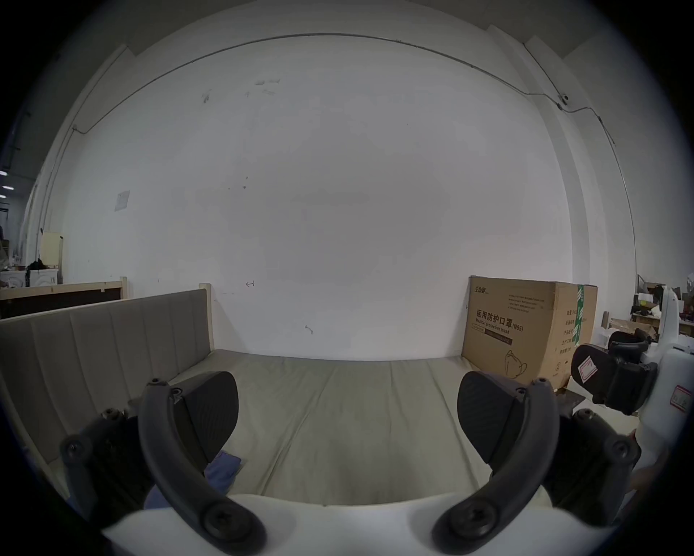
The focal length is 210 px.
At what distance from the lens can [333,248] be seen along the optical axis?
40.94 inches

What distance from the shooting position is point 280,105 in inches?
38.48

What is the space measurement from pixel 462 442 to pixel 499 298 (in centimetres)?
70.6

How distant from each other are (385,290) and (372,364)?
0.396 meters

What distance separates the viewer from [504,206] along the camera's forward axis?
3.546 feet

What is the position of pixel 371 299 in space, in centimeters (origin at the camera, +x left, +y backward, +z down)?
(-12.7, -106.2, 10.7)

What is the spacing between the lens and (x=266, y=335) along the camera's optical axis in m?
1.041

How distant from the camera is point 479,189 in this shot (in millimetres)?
1067

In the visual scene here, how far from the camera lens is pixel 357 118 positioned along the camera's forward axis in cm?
101.0

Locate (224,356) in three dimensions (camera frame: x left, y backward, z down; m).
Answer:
(0.666, -0.939, 0.417)

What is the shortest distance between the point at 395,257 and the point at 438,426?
2.646ft

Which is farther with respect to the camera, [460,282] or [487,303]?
[460,282]

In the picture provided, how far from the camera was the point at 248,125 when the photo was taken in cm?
97.4

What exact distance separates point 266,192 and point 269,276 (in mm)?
462

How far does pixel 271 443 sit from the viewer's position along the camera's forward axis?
41.5 centimetres

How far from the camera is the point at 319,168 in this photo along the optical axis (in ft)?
3.330

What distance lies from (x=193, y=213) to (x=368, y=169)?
1.067 metres

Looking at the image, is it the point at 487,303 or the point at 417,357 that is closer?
the point at 487,303

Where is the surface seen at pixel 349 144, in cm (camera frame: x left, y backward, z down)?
(-1.3, -101.6, -77.0)

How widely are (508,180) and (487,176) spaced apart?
0.731 feet
